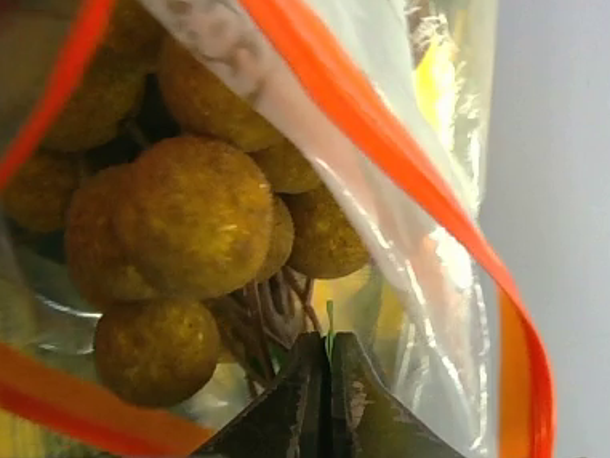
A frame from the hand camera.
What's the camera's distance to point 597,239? 706 millimetres
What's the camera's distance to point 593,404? 693 millimetres
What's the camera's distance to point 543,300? 721 millimetres
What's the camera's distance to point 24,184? 130 millimetres
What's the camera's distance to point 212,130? 113 millimetres
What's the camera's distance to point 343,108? 100 millimetres
